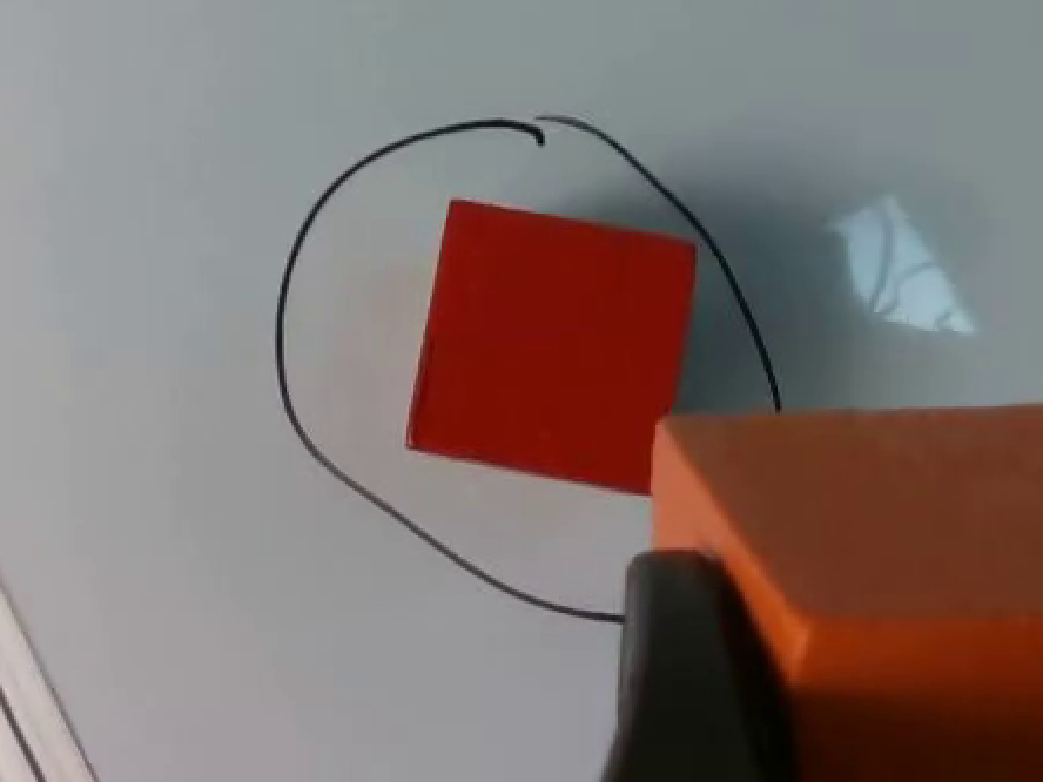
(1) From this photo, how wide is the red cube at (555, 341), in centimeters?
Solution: About 4.9 centimeters
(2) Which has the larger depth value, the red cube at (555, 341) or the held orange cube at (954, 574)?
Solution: The red cube
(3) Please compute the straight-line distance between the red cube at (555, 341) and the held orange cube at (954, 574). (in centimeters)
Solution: About 17.0 centimeters
